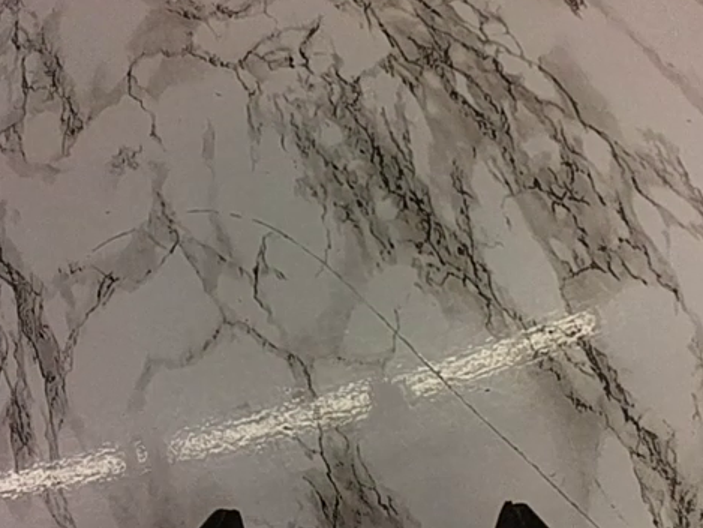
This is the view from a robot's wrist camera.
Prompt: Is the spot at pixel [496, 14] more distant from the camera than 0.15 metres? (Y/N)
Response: Y

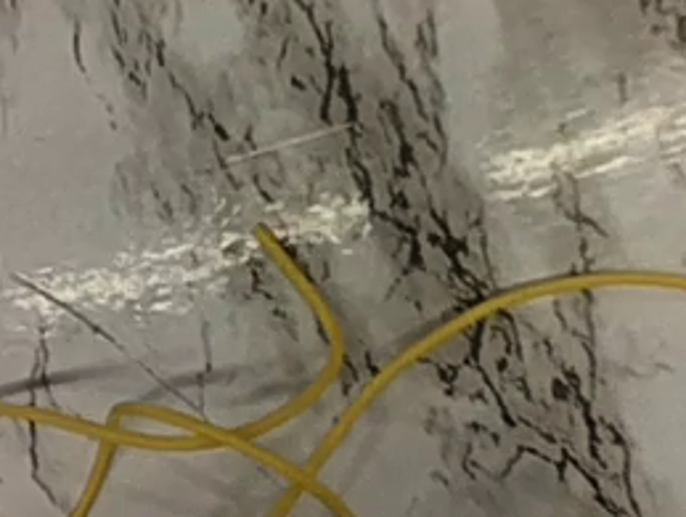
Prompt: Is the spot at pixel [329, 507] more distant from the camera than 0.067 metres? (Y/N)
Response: Y

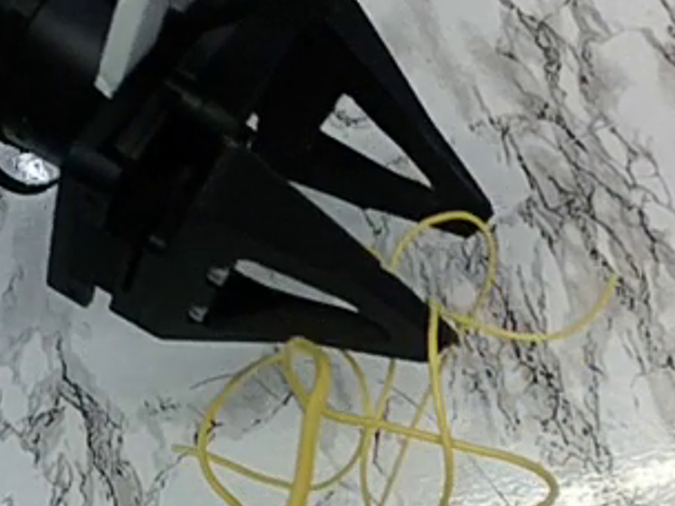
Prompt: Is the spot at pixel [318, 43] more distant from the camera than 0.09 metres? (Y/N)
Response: Y

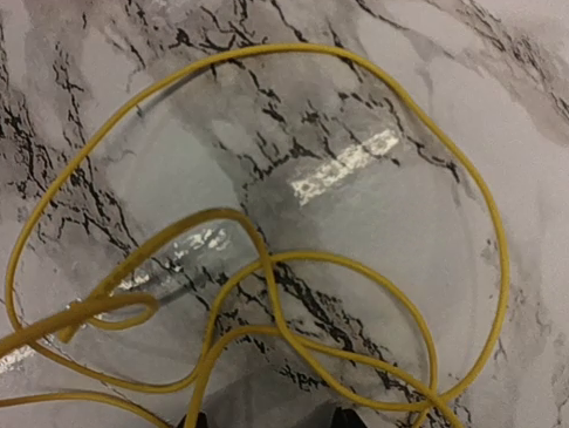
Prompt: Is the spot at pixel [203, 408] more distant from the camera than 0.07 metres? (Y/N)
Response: Y

